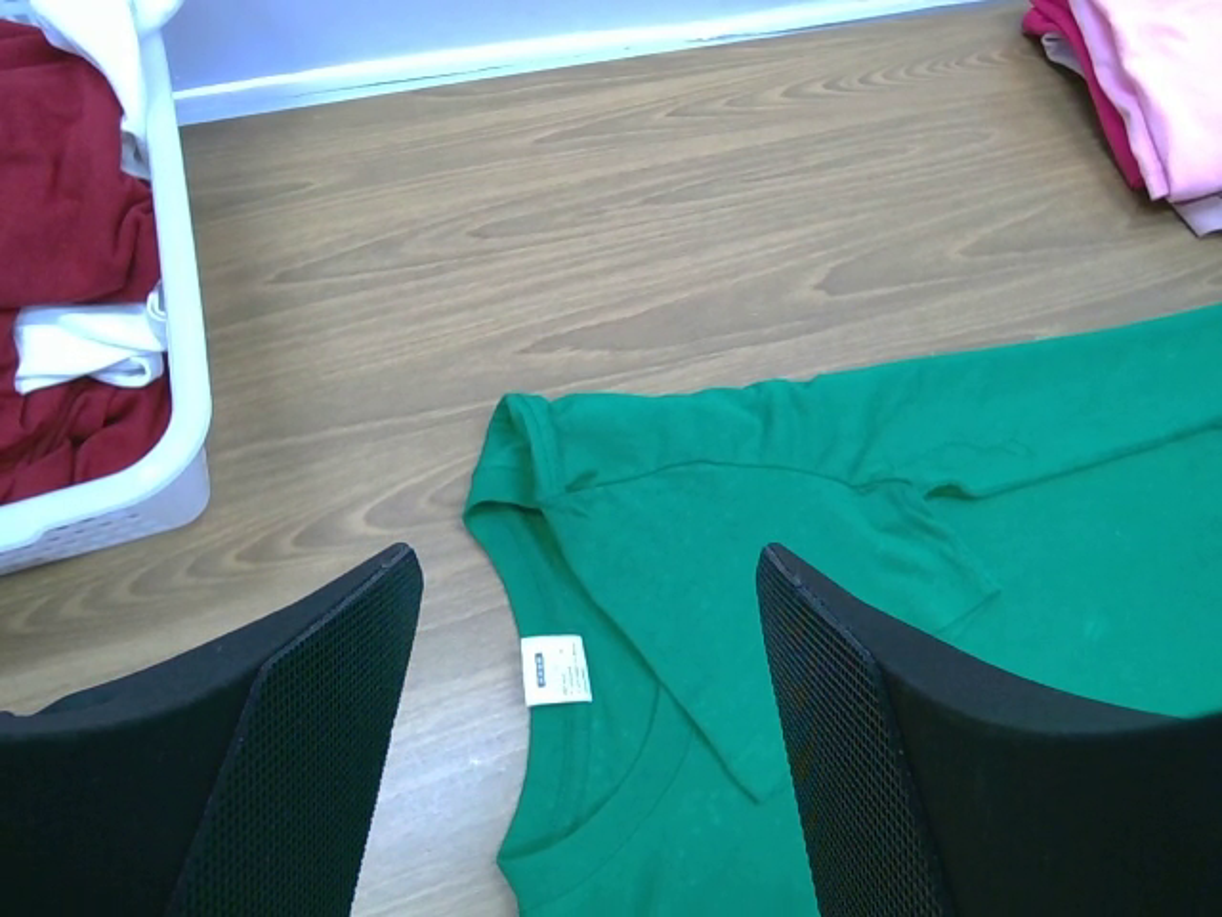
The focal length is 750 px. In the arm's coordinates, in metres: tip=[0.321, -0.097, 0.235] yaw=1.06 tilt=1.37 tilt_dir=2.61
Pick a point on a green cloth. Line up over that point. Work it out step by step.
Green cloth: pixel (1016, 497)
Going straight down, the gripper lands at: (568, 734)
Error right in the image ≈ 0.244 m
Error up in the image ≈ 0.124 m
Image right, in the arm's axes = (cos(yaw), sin(yaw)) = (cos(1.06), sin(1.06)) = (0.489, 0.872)
Image up, in the arm's axes = (-sin(yaw), cos(yaw)) = (-0.872, 0.489)
Move = error right × image right + error up × image up = 0.244 × (0.489, 0.872) + 0.124 × (-0.872, 0.489) = (0.011, 0.273) m
New position = tip + move = (0.321, -0.097) + (0.011, 0.273) = (0.332, 0.176) m
Distance to move = √(0.011² + 0.273²) = 0.273 m
Lined up already (within 0.02 m)? 0.273 ≥ 0.02, so no
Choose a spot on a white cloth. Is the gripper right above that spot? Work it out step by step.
White cloth: pixel (111, 344)
Going straight down, the gripper lands at: (568, 734)
Error right in the image ≈ -0.224 m
Error up in the image ≈ 0.166 m
Image right, in the arm's axes = (cos(yaw), sin(yaw)) = (cos(1.06), sin(1.06)) = (0.489, 0.872)
Image up, in the arm's axes = (-sin(yaw), cos(yaw)) = (-0.872, 0.489)
Move = error right × image right + error up × image up = -0.224 × (0.489, 0.872) + 0.166 × (-0.872, 0.489) = (-0.254, -0.114) m
New position = tip + move = (0.321, -0.097) + (-0.254, -0.114) = (0.067, -0.211) m
Distance to move = √((-0.254)² + (-0.114)²) = 0.278 m
Lined up (within 0.02 m)? 0.278 ≥ 0.02, so no
